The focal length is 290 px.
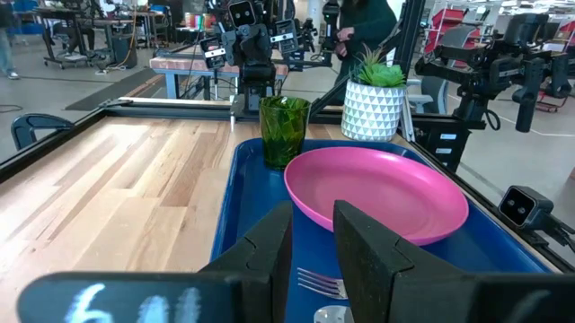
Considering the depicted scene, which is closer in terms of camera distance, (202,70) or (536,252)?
(536,252)

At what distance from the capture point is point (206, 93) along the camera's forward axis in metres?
2.02

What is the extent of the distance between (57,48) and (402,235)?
6.08m

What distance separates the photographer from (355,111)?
65.1 cm

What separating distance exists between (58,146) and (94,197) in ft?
0.73

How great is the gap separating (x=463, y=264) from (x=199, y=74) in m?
1.75

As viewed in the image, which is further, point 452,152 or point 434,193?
point 452,152

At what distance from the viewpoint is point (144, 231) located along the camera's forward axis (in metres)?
0.35

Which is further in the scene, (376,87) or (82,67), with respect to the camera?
(82,67)

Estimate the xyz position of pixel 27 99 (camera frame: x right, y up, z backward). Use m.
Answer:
(-3.011, 0.745, -3.305)

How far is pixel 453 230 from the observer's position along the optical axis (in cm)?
32.7

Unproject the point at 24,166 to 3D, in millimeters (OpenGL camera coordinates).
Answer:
(-429, -4, -466)

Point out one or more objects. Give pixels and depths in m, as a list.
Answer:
- plate [377,193]: 0.451 m

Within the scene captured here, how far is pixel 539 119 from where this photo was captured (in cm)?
390.1

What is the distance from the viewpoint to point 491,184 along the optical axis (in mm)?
2257

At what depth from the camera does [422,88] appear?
222.1 cm

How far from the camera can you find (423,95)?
193.1 centimetres

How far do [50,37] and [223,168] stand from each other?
18.981 ft
